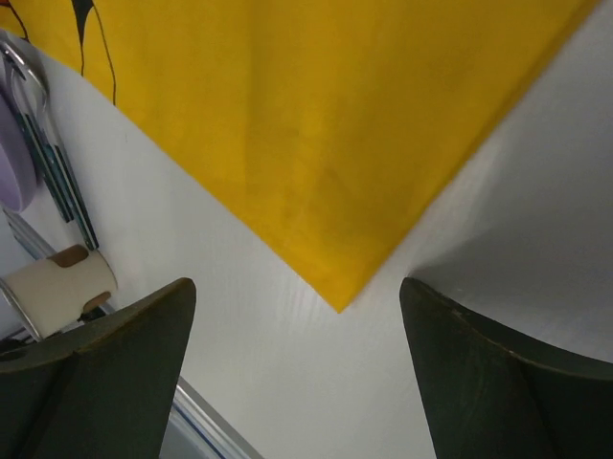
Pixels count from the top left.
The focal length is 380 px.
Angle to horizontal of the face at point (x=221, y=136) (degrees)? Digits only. 1
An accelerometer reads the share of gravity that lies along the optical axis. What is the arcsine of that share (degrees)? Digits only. 40
